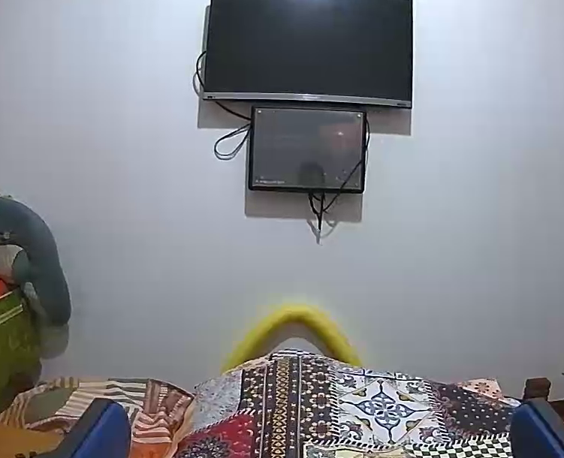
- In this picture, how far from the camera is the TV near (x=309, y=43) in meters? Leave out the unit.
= 1.53
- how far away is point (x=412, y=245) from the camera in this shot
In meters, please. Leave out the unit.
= 1.67
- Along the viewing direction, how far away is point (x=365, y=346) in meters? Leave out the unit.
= 1.70
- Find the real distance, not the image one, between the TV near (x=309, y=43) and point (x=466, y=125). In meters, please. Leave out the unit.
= 0.66
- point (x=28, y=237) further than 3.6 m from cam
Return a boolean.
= False
